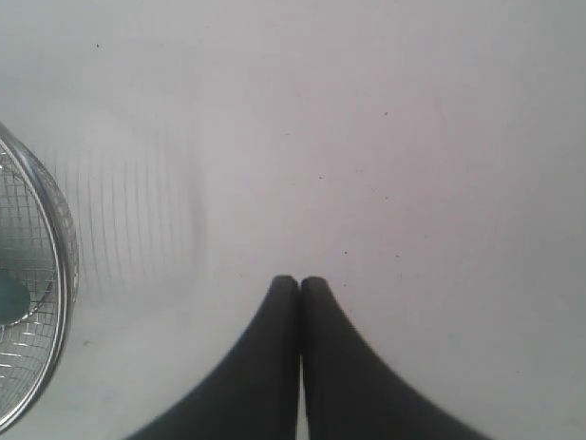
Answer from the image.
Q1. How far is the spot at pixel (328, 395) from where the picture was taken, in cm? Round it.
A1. 7 centimeters.

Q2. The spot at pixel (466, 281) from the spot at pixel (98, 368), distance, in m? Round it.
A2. 0.22 meters.

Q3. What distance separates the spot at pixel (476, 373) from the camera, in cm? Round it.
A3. 25 centimeters.

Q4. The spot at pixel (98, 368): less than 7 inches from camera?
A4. No.

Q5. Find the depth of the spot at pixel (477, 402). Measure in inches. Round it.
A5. 10 inches.

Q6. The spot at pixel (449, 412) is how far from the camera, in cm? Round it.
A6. 25 centimeters.

